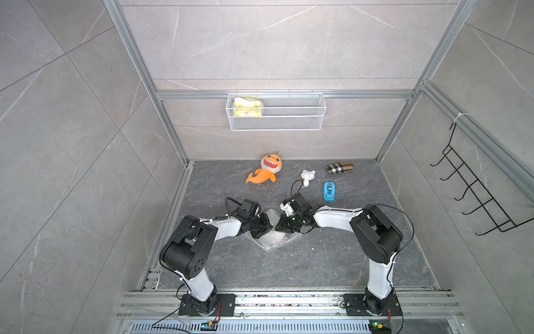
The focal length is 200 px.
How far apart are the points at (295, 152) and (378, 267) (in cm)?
78.0
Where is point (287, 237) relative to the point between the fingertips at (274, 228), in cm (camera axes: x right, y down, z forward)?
6.1, 3.2, -2.5
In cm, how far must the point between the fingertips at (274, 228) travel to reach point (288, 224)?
11.0
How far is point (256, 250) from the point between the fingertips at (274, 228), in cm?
12.3
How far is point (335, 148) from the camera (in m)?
1.199
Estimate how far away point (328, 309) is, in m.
0.746
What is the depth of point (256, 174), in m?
1.119
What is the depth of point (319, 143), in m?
1.180
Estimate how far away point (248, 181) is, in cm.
110.7
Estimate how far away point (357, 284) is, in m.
0.799
